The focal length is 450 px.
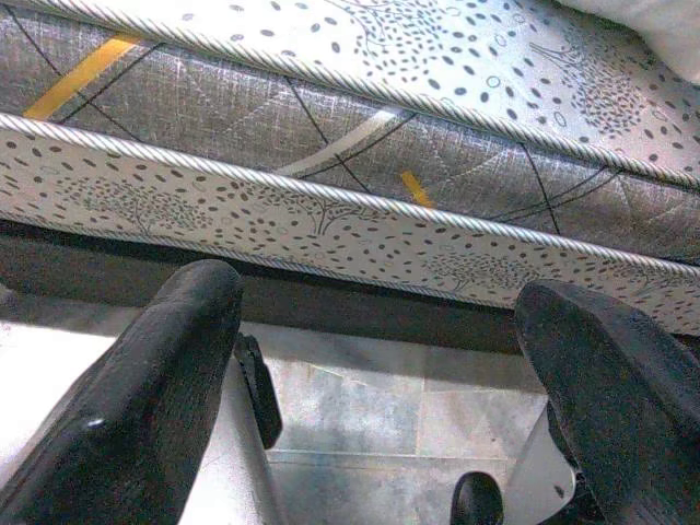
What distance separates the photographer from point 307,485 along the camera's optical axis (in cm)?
55.9

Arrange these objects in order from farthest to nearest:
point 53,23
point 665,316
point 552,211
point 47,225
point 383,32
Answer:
point 665,316, point 47,225, point 552,211, point 383,32, point 53,23

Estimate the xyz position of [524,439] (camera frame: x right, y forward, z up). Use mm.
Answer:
(239, 638, -250)

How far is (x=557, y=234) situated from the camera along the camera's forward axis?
1.055 feet

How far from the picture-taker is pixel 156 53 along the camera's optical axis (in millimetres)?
230

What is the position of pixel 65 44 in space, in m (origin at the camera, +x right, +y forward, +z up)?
(-0.150, 0.226, 0.113)

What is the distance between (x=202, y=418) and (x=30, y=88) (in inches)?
9.92

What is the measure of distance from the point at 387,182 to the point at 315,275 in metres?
0.169

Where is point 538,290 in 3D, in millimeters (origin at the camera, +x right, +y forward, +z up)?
(39, 96, -6)

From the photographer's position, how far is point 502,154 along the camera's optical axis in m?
0.272

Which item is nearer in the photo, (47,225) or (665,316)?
(47,225)

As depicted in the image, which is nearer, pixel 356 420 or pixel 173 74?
pixel 173 74

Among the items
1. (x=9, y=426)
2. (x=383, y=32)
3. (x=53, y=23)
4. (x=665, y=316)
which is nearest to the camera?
(x=53, y=23)

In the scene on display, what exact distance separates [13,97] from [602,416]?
0.308 m

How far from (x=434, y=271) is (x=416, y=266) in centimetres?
1.9

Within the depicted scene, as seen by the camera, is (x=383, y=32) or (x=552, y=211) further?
(x=552, y=211)

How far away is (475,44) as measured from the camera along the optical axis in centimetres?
28.9

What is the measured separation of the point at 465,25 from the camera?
0.292 m

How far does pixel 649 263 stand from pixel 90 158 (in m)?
0.396

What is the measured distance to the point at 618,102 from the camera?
31.1cm

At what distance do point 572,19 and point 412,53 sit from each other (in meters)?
0.170

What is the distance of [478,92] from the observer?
271 mm

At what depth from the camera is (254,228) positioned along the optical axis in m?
0.346
